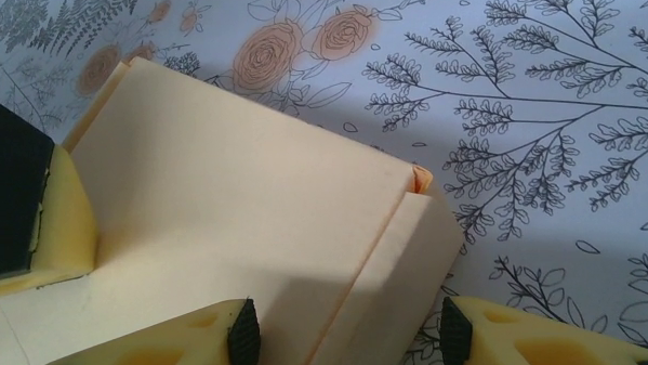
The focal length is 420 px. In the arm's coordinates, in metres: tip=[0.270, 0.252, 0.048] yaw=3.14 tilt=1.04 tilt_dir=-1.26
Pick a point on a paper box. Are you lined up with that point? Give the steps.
Paper box: pixel (225, 199)
Where the gripper would land if lowered vertically: (350, 317)
Gap right in the image ~ -0.033 m
Gap up in the image ~ 0.032 m
Image right, in the arm's axes = (cos(yaw), sin(yaw)) = (cos(3.14), sin(3.14)) = (-1.000, 0.002)
Image up, in the arm's axes = (-sin(yaw), cos(yaw)) = (-0.002, -1.000)
Move = gap right * image right + gap up * image up = -0.033 * (-1.000, 0.002) + 0.032 * (-0.002, -1.000) = (0.033, -0.032) m
Goal = tip + move = (0.270, 0.252) + (0.033, -0.032) = (0.303, 0.220) m
Length of the move = sqrt(0.033**2 + (-0.032)**2) = 0.046 m
Lined up (within 0.02 m)? 0.046 >= 0.02, so no
